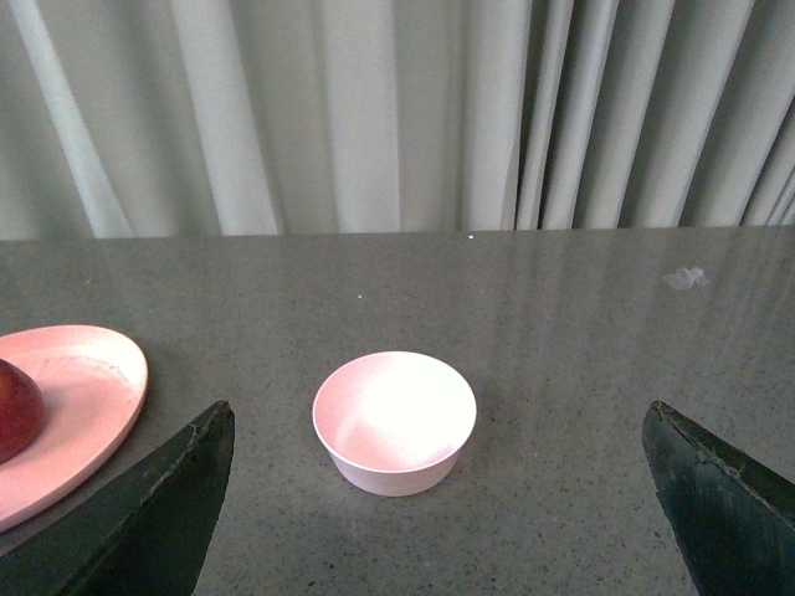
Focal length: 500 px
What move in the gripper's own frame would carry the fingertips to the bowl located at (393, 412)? Left 1.3cm / down 21.9cm / forward 24.0cm
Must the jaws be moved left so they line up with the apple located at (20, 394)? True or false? True
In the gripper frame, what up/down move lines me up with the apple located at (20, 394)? Down 17.8cm
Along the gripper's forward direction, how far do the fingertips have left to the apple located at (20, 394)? 21.3cm
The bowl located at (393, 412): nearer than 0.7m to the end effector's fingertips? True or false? True
